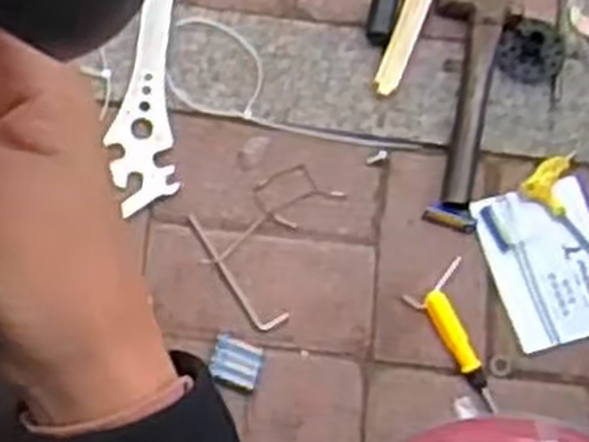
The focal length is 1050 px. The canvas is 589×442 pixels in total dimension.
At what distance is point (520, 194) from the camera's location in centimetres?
94.6

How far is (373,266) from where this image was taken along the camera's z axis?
91.1cm

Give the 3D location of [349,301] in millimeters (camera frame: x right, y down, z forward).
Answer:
(44, 68, 899)

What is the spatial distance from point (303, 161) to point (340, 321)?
14.0 cm

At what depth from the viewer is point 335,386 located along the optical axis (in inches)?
34.70

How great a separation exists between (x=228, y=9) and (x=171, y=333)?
0.952ft

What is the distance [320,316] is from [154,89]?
0.24 metres

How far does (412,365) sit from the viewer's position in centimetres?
89.5

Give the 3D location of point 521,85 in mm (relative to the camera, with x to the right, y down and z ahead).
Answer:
(189, -113, 962)

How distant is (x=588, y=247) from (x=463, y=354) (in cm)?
15.3

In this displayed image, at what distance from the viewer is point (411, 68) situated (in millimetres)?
948

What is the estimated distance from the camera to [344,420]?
34.60 inches

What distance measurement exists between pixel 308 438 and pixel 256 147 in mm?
249

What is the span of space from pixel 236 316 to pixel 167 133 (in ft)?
0.55

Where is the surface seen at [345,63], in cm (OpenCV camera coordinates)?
(4.0, -13.4, 94.3)

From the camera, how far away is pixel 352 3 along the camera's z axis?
0.95m

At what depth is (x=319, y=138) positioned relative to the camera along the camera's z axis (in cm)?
92.2

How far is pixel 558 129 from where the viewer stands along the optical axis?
96.3 centimetres
